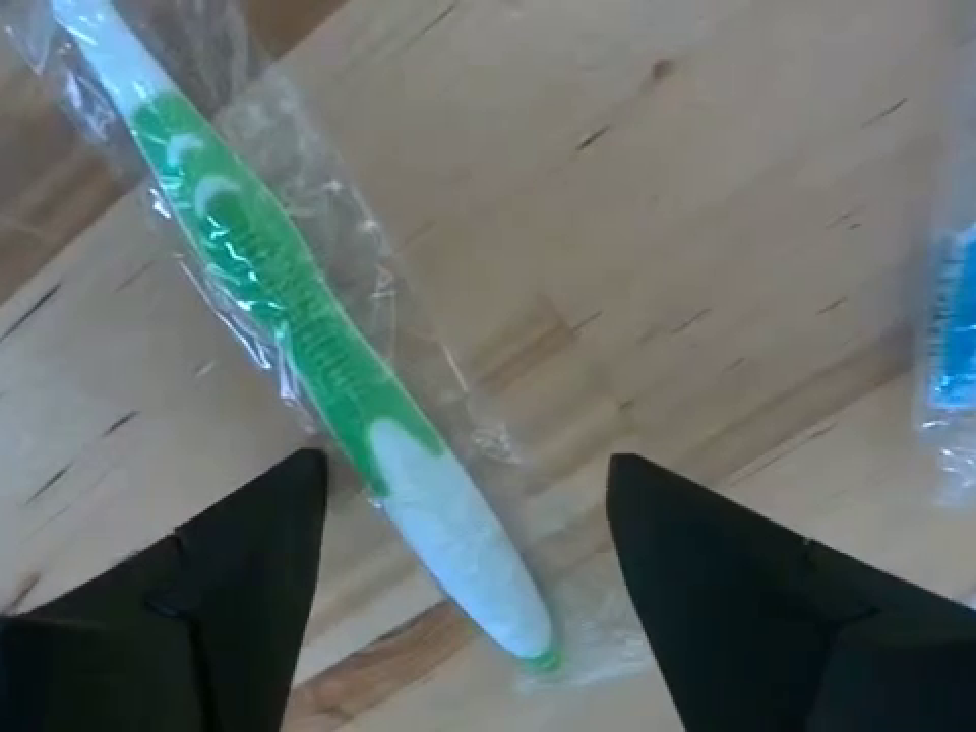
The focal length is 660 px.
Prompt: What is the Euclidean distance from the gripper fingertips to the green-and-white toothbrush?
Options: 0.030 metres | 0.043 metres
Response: 0.043 metres

